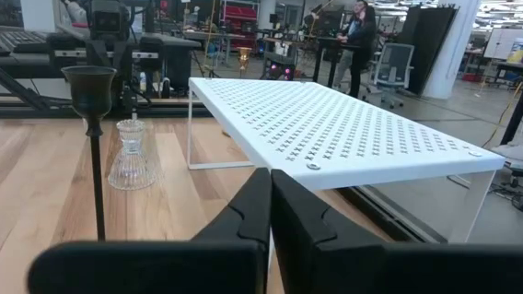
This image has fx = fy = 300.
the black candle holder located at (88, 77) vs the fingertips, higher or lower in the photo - higher
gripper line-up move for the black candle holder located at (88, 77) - left 10.3 centimetres, then up 2.2 centimetres
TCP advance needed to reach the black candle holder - 8.3 centimetres
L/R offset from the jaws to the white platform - right 5.0 centimetres
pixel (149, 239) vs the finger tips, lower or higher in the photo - lower
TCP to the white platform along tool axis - 16.5 centimetres
